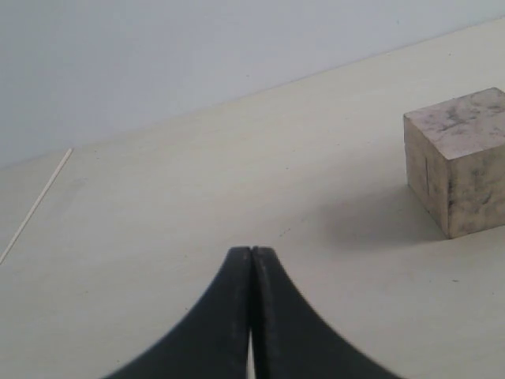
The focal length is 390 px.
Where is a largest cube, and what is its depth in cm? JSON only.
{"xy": [461, 158], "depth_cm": 26.5}
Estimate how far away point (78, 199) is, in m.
0.56
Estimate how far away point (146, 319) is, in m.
0.35
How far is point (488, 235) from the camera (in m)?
0.30
